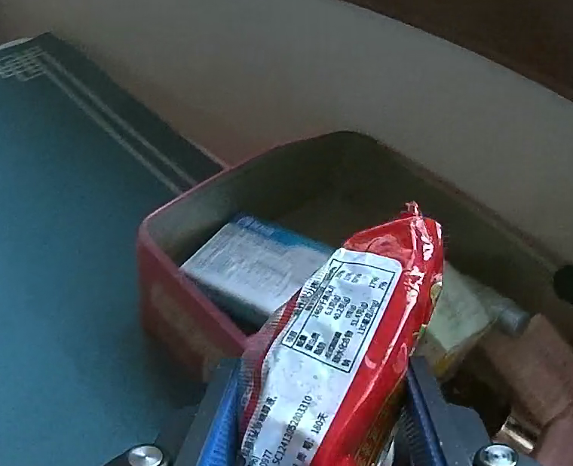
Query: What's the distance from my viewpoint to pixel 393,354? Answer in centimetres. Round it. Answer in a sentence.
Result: From the viewpoint of this photo, pixel 393,354 is 10 centimetres away.
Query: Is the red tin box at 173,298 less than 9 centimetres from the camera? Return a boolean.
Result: false
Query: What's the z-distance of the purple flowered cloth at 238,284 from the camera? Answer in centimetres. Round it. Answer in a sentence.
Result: I can't tell, because I don't see any purple flowered cloth.
